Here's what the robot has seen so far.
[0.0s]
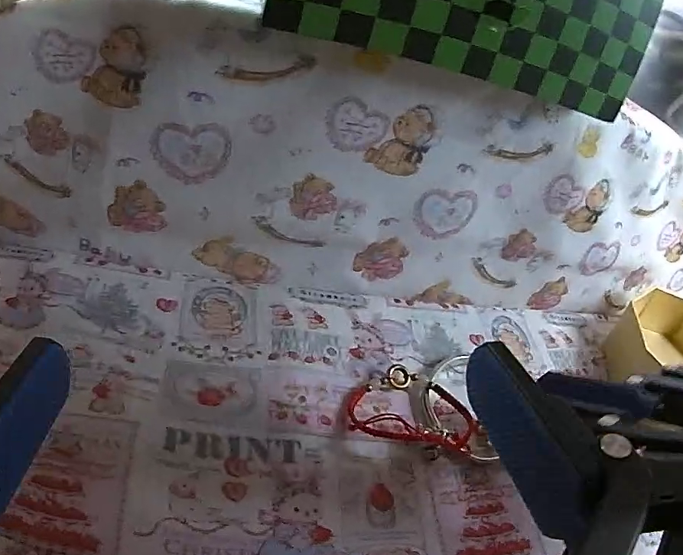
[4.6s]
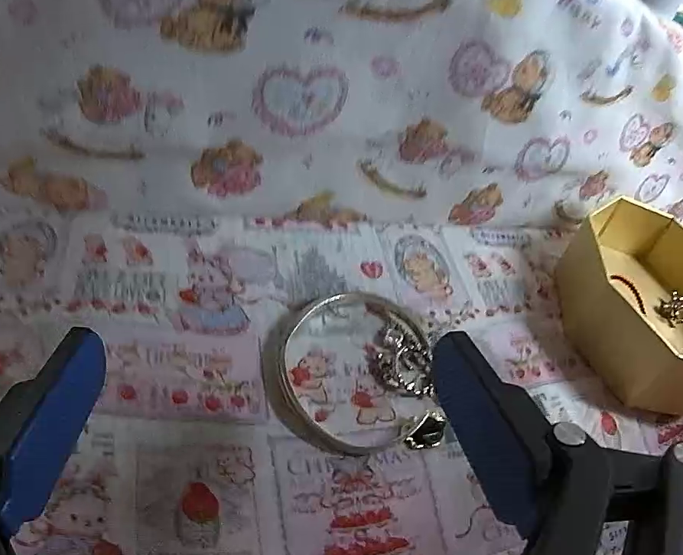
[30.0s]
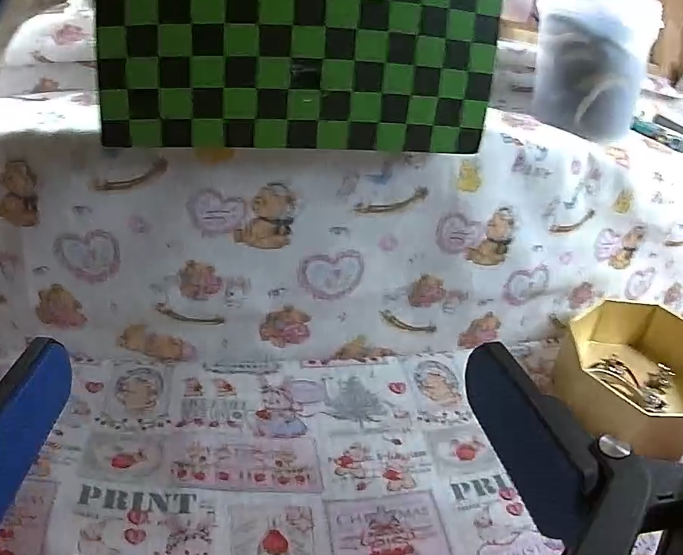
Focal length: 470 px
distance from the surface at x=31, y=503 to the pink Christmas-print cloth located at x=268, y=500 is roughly 110 mm
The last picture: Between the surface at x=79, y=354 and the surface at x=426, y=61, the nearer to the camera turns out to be the surface at x=426, y=61.
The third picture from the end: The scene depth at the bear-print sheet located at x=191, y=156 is 197 mm.
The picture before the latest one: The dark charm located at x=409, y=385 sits 176 mm from the camera.
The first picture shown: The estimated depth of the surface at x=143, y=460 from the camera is 157 mm.
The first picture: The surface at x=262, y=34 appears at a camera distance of 166 mm.
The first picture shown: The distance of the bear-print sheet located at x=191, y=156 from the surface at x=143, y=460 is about 132 mm.
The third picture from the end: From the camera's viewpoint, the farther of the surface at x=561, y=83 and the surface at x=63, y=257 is the surface at x=63, y=257.
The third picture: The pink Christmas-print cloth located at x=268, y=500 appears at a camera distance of 197 mm.
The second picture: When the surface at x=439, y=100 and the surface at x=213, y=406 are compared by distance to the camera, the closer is the surface at x=213, y=406.
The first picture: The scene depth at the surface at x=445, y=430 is 214 mm.
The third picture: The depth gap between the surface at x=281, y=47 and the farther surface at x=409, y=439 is 77 mm.
